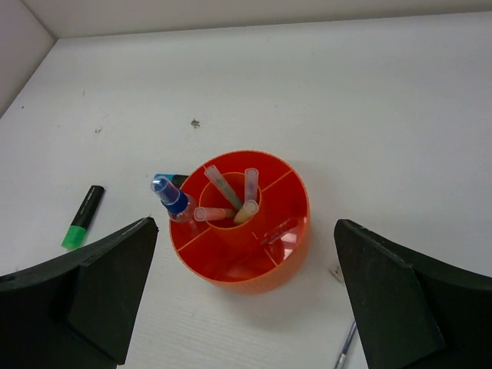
**What distance is the spray bottle near [171, 198] from the robot's fingertips?**
5.6 inches

**sideways offset the red pen near [279, 229] vs gripper**
1.6 inches to the right

**Would the red pen near [279, 229] remain out ahead of the end effector after it moves 6.9 inches forward? Write 1 for yes and 0 for no.**
0

